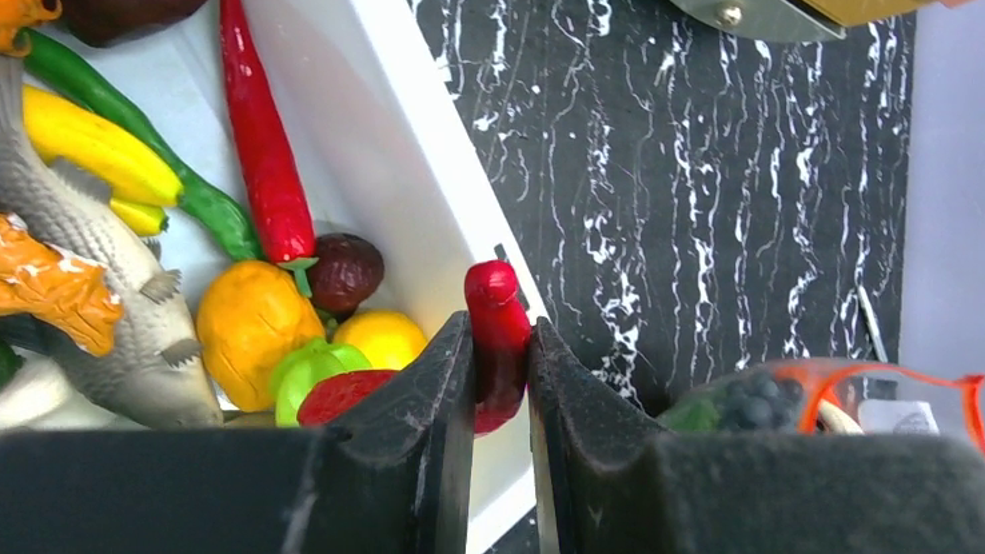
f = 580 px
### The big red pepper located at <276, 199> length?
Around 0.164 metres, longest side.

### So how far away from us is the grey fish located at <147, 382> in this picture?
Approximately 0.282 metres.

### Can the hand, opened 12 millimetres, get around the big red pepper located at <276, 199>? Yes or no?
No

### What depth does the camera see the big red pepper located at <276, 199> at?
That's 0.316 metres.

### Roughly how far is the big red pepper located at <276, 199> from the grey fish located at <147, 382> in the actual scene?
Estimated: 0.111 metres.

